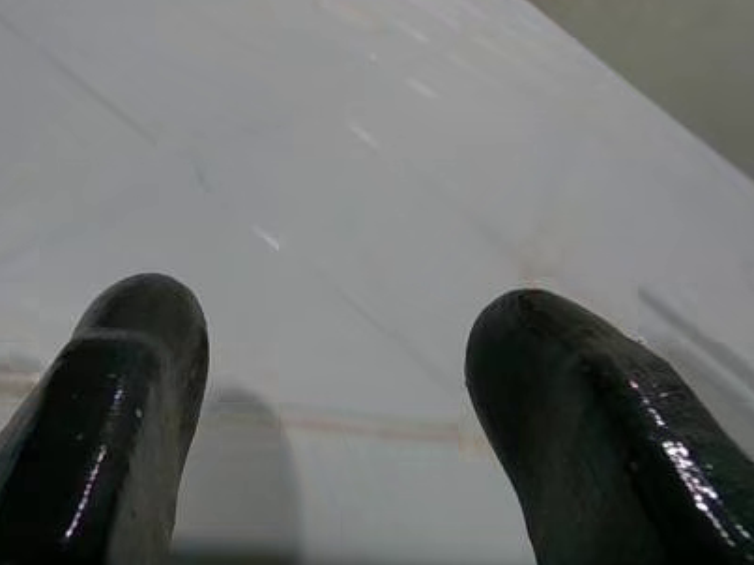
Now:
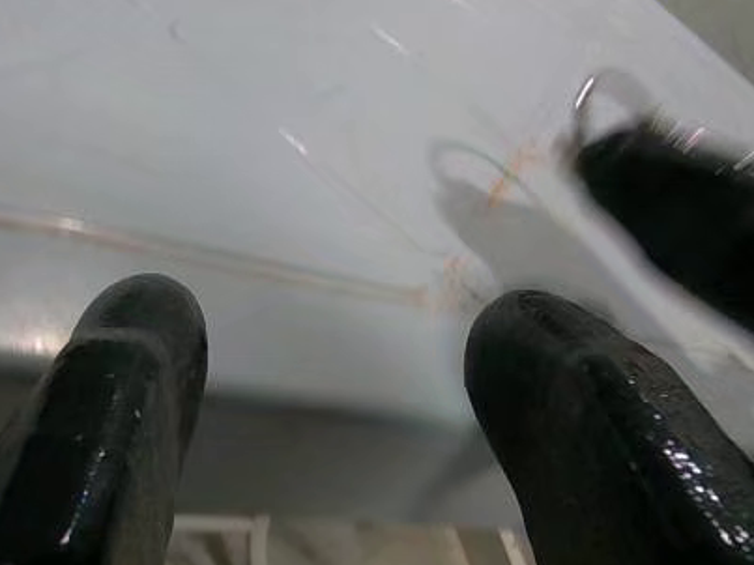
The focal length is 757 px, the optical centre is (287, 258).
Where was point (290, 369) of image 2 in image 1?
[346, 522]
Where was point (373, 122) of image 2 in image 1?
[390, 247]
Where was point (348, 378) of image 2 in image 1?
[400, 526]
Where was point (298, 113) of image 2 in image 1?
[321, 245]
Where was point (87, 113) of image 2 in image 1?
[130, 267]
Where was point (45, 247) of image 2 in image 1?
hidden
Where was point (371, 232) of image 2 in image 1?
[402, 366]
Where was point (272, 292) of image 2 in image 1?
[319, 441]
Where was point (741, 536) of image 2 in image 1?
on the gripper
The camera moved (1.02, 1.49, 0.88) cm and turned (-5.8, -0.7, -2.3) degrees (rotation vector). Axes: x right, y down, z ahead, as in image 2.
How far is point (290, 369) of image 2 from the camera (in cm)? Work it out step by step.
In image 1: (346, 522)
Lens distortion: small
With the camera's turn undone = (346, 522) rotated by (5.8, 0.7, 2.3) degrees = (345, 441)
Shift in y = 441 - 369 = 72 px
Pixels from centre = 441 - 258 = 183 px
Depth = (focal length × move down - pixels from centre × move ahead) / shift = (757 × 1.49 - 183 × 0.88) / 72 = (1127.93 - 161.04) / 72 = 966.89 / 72 = 13.4 cm
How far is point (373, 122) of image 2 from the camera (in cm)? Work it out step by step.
In image 1: (390, 247)
Lens distortion: small
With the camera's turn undone = (390, 247) rotated by (5.8, 0.7, 2.3) degrees = (402, 174)
Shift in y = 174 - 122 = 52 px
Pixels from centre = 174 - 258 = -84 px
Depth = (focal length × move down - pixels from centre × move ahead) / shift = (757 × 1.49 - (-84) × 0.88) / 52 = (1127.93 - (-73.92)) / 52 = 1201.85 / 52 = 23.1 cm
